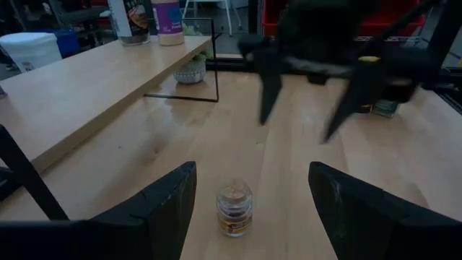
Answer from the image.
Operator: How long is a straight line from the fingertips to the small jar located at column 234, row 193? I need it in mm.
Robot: 140 millimetres.
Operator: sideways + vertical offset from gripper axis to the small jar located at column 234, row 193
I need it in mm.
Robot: Left 8 millimetres, down 87 millimetres.
